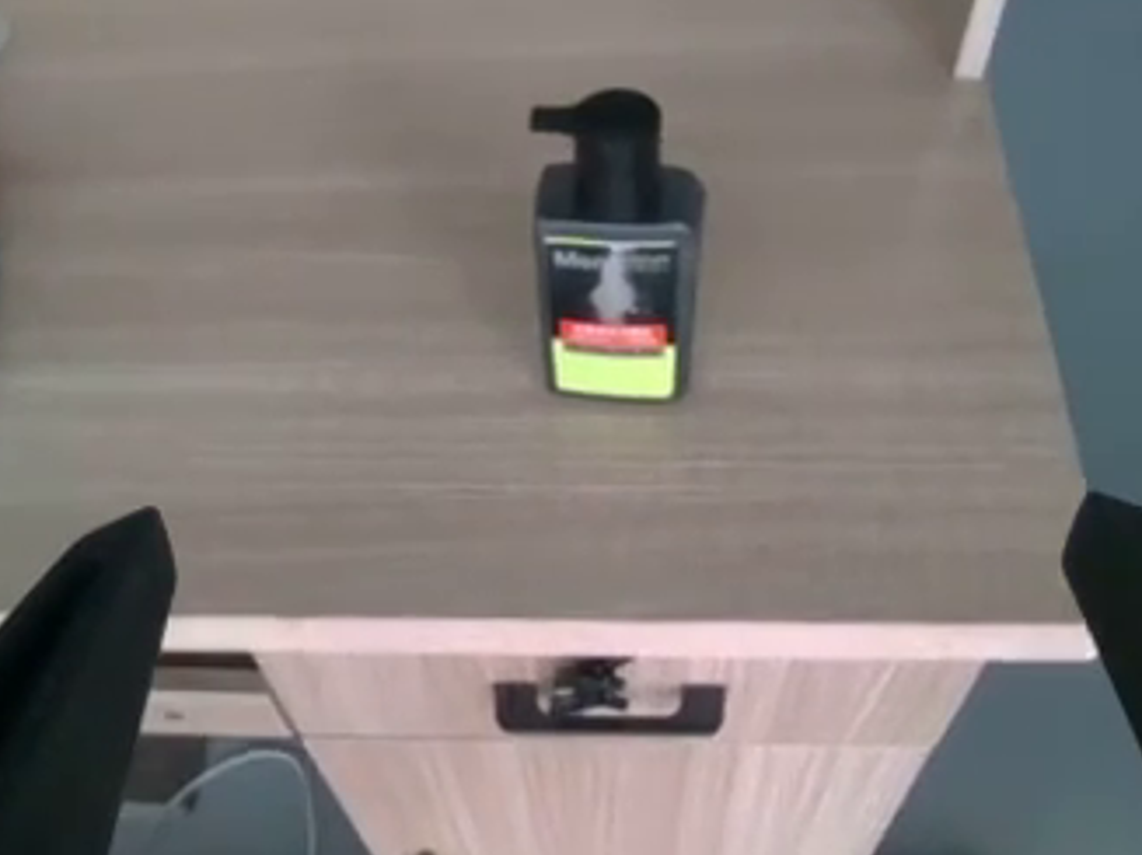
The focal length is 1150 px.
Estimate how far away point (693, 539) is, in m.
0.468
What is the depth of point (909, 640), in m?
0.449
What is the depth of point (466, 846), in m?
0.737
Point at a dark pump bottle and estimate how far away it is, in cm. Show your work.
Location: (616, 204)
Opposite edges: (535, 248), (696, 244)
Size in pixels = √((696 − 535)² + (248 − 244)²) = 161 px
Real size ≈ 6.0 cm
Distance = focal length × real size ÷ size in pixels = 1150 × 6.0 ÷ 161 = 42.9 cm
